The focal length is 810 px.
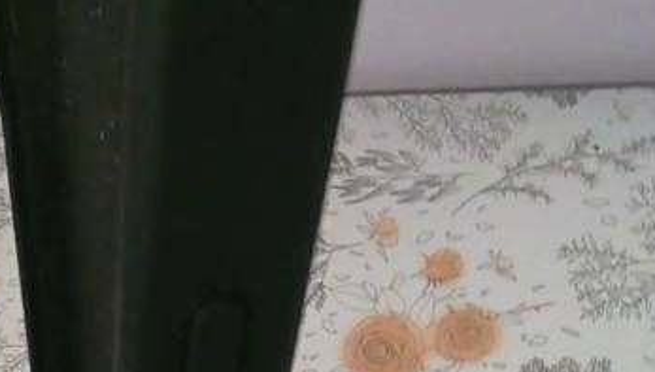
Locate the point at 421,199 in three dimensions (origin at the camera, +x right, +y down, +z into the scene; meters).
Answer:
(0.049, 0.008, 0.462)

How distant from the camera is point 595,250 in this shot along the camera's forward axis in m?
0.431

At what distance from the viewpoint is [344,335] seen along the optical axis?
42.7 centimetres

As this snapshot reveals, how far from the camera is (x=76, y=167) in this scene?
0.115 m

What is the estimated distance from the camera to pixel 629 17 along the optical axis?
43.9 centimetres

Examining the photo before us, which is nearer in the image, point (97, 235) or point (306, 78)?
point (306, 78)

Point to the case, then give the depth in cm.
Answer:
(185, 38), 4.3 cm

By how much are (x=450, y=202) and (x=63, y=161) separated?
357 mm

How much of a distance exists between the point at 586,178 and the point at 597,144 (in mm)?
22

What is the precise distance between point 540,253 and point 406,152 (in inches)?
3.68

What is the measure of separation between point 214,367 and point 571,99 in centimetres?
45.3

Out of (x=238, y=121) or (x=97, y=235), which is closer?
(x=238, y=121)

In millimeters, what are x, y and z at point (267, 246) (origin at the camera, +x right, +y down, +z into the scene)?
(-4, 4, 49)

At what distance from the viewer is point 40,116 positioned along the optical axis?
11.6cm

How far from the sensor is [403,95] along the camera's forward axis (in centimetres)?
50.1

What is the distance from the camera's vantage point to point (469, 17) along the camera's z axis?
448 millimetres

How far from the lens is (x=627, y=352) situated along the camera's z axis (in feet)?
1.320
